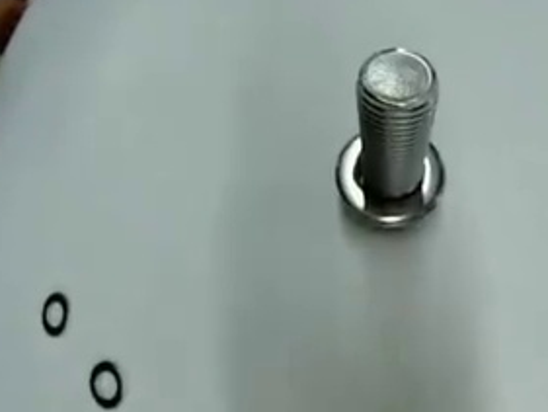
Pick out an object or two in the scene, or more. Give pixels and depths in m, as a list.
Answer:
- large bolt (394, 137): 0.095 m

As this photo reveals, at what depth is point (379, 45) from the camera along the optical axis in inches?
6.85

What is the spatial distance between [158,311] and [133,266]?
0.074ft

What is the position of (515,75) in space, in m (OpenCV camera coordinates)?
(0.100, -0.063, 0.154)

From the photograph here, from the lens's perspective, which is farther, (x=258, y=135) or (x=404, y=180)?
(x=258, y=135)

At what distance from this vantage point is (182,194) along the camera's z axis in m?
0.167

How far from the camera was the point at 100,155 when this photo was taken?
18.9 cm

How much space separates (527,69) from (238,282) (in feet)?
0.499

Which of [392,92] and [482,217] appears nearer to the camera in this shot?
[392,92]

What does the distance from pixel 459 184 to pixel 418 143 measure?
5.4cm

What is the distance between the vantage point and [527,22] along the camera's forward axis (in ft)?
0.542

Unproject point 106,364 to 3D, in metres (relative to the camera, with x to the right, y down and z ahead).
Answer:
(-0.071, 0.058, 0.149)

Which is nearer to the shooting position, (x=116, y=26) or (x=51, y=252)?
(x=51, y=252)

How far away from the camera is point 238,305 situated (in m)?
0.144

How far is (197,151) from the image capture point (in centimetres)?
17.3

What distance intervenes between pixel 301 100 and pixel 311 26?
46mm

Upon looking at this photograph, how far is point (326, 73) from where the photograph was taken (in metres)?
0.174

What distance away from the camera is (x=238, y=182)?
0.162 meters
